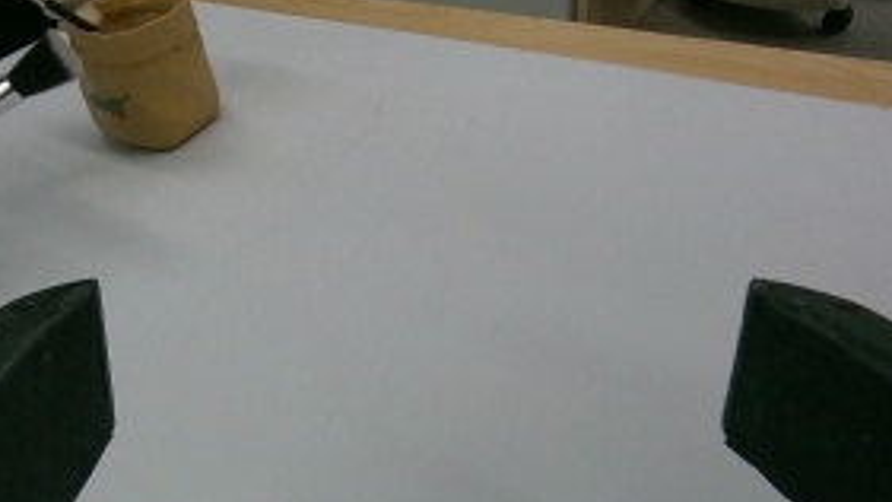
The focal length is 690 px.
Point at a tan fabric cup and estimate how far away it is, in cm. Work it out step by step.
Location: (147, 81)
Opposite edges: (81, 88), (205, 50)
Apparent size = √((205 - 81)² + (88 - 50)²) = 130 px
Real size ≈ 7.7 cm
Depth = focal length × real size / apparent size = 690 × 7.7 / 130 = 40.9 cm
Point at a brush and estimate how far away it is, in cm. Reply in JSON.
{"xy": [46, 68], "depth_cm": 32.6}
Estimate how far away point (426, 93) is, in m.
0.430
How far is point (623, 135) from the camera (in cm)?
36.6
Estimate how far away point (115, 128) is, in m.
0.417
